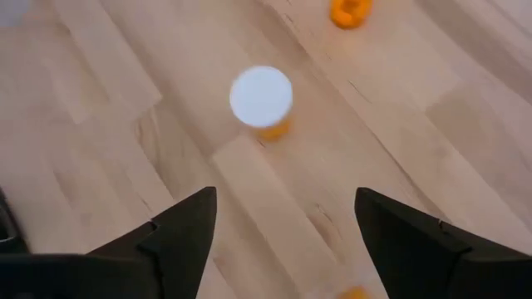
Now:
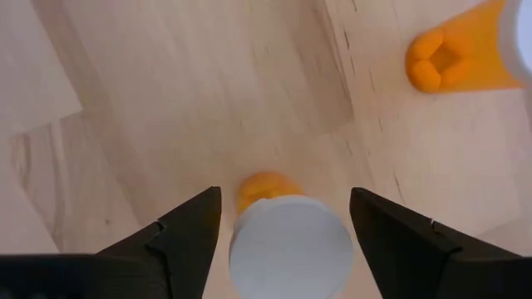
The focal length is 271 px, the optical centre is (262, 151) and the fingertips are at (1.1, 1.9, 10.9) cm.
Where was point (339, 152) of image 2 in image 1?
[307, 78]
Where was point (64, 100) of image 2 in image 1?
[154, 94]
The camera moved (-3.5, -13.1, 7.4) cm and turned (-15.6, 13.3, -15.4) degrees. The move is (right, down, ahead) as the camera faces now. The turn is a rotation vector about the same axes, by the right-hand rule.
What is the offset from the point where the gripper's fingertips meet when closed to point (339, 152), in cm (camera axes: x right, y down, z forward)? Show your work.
In image 1: (307, 78)
Lens distortion: small
Corrected for the turn = (307, 78) rotated by (15.6, -13.3, 15.4) degrees = (275, 2)
Disparity in y = 2 - 152 = -150 px
Pixels from centre = 2 - 151 = -149 px
Depth = (focal length · move down - pixels from centre · move ahead) / disparity = (271 · (-13.1) - (-149) · 7.4) / (-150) = (-3550.1 - (-1102.6)) / (-150) = -2447.5 / (-150) = 16.3 cm
Right of the camera = (x - centre x) · depth / focal length = (339 - 262) · 16.3 / 271 = 4.6 cm
Down from the camera = (y - centre y) · depth / focal length = (152 - 151) · 16.3 / 271 = 0.1 cm
Offset = (right, down, depth) - fingertips = (4.6, 0.1, 16.3) - (1.1, 1.9, 10.9) = (3.5, -1.8, 5.4) cm
Would closing now pinch that exact spot? no
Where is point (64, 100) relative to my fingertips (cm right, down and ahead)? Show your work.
In image 1: (154, 94)
Lens distortion: small
Corrected for the turn = (154, 94) rotated by (15.6, -13.3, 15.4) degrees = (89, -50)
Disparity in y = -50 - 100 = -150 px
Pixels from centre = -50 - 151 = -201 px
Depth = (focal length · move down - pixels from centre · move ahead) / disparity = (271 · (-13.1) - (-201) · 7.4) / (-150) = (-3550.1 - (-1487.4)) / (-150) = -2062.7 / (-150) = 13.8 cm
Right of the camera ≈ -10.3 cm
Down from the camera ≈ -2.6 cm
Offset = (right, down, depth) - fingertips = (-10.3, -2.6, 13.8) - (1.1, 1.9, 10.9) = (-11.4, -4.5, 2.9) cm
Would closing now pinch that exact spot? no
